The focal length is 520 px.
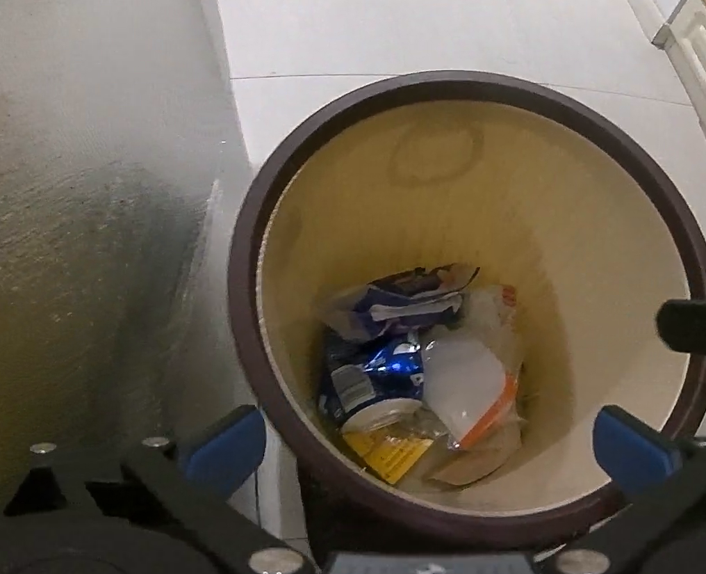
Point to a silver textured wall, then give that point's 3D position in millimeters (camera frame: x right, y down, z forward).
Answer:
(28,131), at (-122, -56, 159)

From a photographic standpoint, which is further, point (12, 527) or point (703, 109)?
point (703, 109)

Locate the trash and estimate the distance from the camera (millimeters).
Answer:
[424, 373], 402 millimeters

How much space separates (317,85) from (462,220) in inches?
25.65

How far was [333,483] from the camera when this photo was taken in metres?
0.190

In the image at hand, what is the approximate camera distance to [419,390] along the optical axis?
15.28 inches

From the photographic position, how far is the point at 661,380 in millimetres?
241

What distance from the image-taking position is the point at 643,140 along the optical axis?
0.924 metres

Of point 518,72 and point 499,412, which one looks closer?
point 499,412

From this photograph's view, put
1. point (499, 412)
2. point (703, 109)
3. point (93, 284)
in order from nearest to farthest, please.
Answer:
point (93, 284) → point (499, 412) → point (703, 109)

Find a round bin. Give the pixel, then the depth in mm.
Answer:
(701,270), 229 mm

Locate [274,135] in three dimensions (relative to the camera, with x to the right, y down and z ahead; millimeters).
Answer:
(-141, -262, 875)

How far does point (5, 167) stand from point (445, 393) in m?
0.338

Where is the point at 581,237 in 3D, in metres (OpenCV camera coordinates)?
(0.155, -0.034, 0.328)

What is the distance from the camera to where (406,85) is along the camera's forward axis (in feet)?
0.869

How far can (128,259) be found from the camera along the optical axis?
275 mm

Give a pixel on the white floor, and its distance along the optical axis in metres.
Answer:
[431, 5], 1.037 metres

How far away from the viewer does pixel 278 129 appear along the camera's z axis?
880mm

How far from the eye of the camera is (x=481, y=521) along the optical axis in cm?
18.4

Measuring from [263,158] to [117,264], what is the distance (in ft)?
2.069

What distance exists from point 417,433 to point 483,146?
22.8 centimetres
